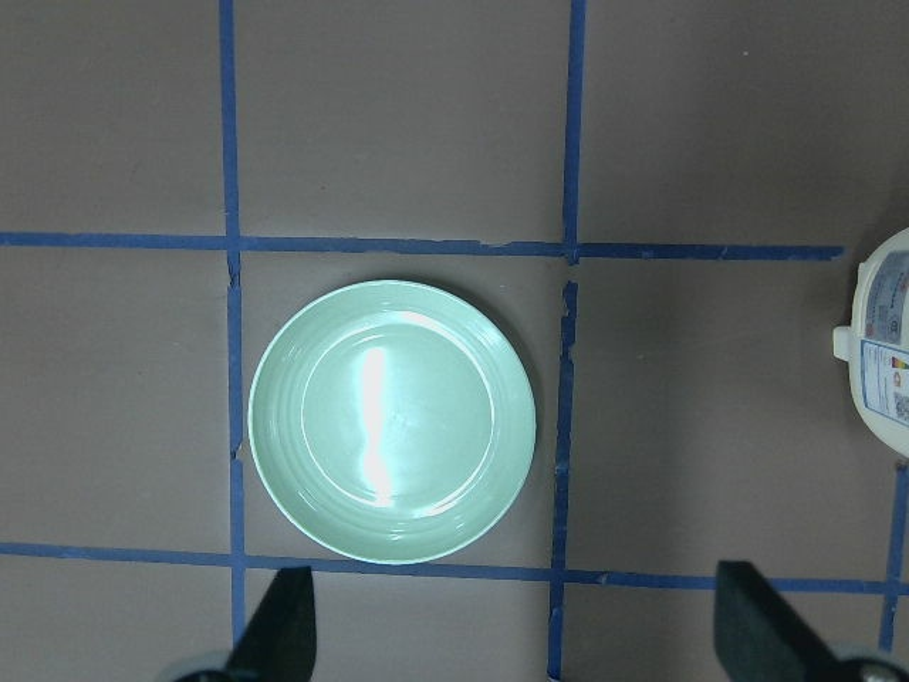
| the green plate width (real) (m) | 0.210 |
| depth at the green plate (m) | 0.487 |
